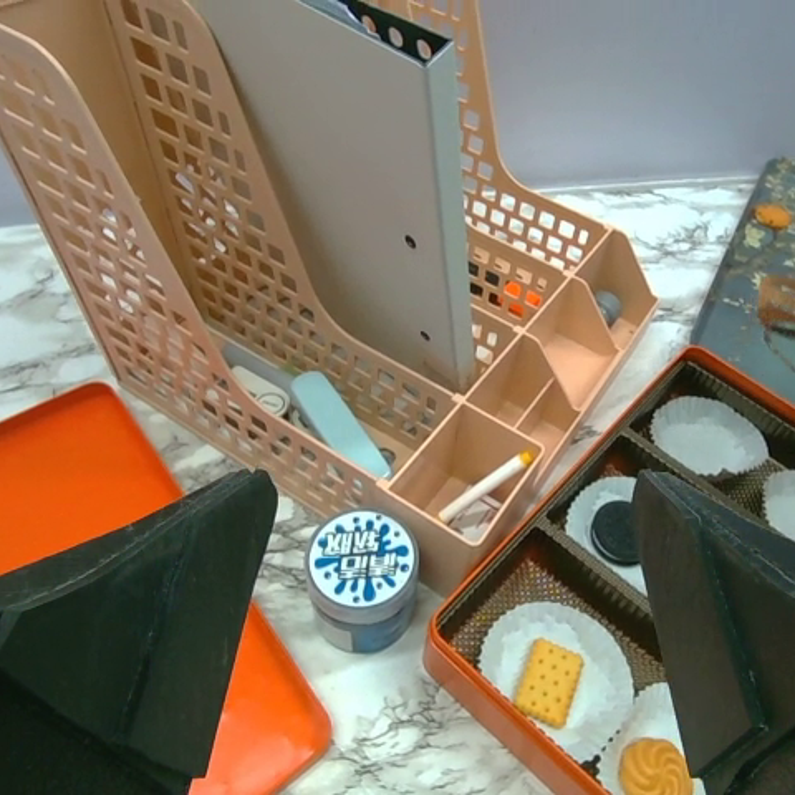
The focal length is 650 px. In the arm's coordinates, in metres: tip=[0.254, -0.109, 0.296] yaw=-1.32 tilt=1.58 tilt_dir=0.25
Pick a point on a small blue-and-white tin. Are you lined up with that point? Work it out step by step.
Small blue-and-white tin: at (361, 570)
Going straight down, the gripper lands at: (403, 764)
Offset right in the picture ≈ -0.031 m
Offset up in the picture ≈ 0.083 m
Picture right, in the arm's axes = (cos(yaw), sin(yaw)) = (cos(-1.32), sin(-1.32)) = (0.248, -0.969)
Picture up, in the arm's axes = (-sin(yaw), cos(yaw)) = (0.969, 0.248)
Move = offset right · picture right + offset up · picture up = -0.031 · (0.248, -0.969) + 0.083 · (0.969, 0.248) = (0.073, 0.051) m
Goal = tip + move = (0.254, -0.109) + (0.073, 0.051) = (0.327, -0.058) m
Distance to move = √(0.073² + 0.051²) = 0.089 m
Lined up (within 0.02 m)? 0.089 ≥ 0.02, so no
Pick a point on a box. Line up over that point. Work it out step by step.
Box: at (492, 661)
Going straight down, the gripper lands at: (403, 764)
Offset right in the picture ≈ 0.050 m
Offset up in the picture ≈ 0.055 m
Picture right, in the arm's axes = (cos(yaw), sin(yaw)) = (cos(-1.32), sin(-1.32)) = (0.248, -0.969)
Picture up, in the arm's axes = (-sin(yaw), cos(yaw)) = (0.969, 0.248)
Move = offset right · picture right + offset up · picture up = 0.050 · (0.248, -0.969) + 0.055 · (0.969, 0.248) = (0.066, -0.035) m
Goal = tip + move = (0.254, -0.109) + (0.066, -0.035) = (0.320, -0.144) m
Distance to move = √(0.066² + (-0.035)²) = 0.075 m
Lined up before the move (within 0.02 m)? 0.075 ≥ 0.02, so no
